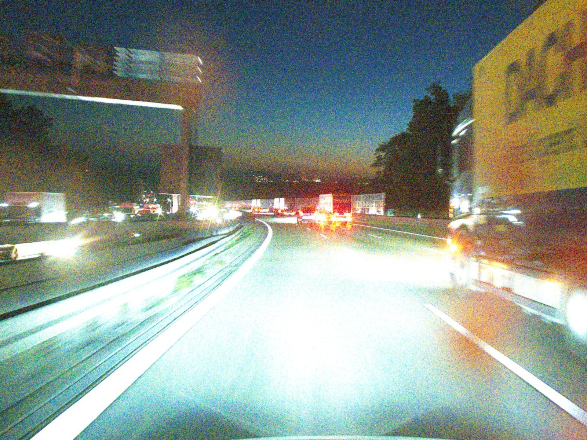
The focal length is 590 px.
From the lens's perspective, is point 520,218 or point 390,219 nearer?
point 520,218

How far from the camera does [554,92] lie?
685 centimetres

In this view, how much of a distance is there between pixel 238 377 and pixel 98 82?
17673 mm

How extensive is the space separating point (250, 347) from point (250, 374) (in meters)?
1.30

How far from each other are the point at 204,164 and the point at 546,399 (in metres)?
19.0

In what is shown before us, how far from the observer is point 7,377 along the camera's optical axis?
5.27 m

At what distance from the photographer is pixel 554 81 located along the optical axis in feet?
22.3

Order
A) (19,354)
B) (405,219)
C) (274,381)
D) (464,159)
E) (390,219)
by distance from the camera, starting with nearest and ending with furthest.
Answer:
(19,354), (274,381), (464,159), (405,219), (390,219)

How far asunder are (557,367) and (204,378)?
353 cm

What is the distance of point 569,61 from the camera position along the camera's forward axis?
254 inches

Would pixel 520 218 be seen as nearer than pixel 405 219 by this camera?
Yes

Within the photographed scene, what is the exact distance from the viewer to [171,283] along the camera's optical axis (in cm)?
1160

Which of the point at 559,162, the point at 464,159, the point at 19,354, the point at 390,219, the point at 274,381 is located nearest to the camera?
the point at 19,354

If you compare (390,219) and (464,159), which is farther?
(390,219)

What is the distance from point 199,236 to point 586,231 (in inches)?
493

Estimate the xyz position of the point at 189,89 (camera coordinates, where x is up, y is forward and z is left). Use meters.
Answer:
(4.40, 21.10, 3.66)

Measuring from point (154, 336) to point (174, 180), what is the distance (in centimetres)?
1556

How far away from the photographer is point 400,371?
232 inches

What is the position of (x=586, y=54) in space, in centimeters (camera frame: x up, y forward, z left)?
(165, 607, -307)

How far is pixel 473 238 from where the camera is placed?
10417 millimetres

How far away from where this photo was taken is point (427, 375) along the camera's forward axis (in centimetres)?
572

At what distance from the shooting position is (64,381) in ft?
18.4

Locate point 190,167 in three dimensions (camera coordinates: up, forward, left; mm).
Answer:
(1835, 21680, 3737)
